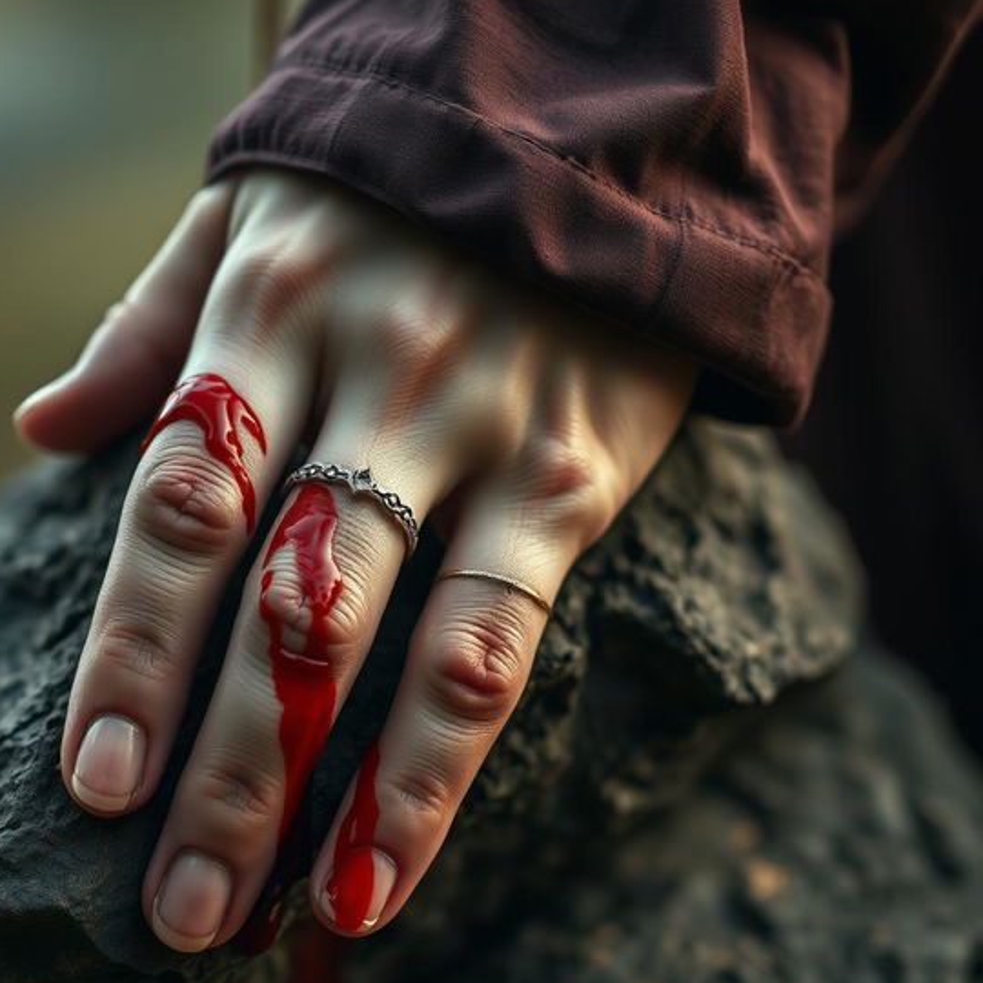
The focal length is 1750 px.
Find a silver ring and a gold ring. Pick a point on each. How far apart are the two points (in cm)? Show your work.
Silver ring: pixel (361, 486), depth ≈ 26.8 cm
Gold ring: pixel (497, 579), depth ≈ 27.3 cm
Gap across the image ≈ 2.6 cm
Depth gap = 27.3 - 26.8 = 0.5 cm
Distance = √(gap across the image² + depth gap²) = √(2.6² + 0.5²) = 2.6 cm
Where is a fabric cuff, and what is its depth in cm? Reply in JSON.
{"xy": [550, 228], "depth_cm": 26.9}
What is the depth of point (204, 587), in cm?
26.9
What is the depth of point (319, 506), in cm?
26.8
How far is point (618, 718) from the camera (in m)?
0.327
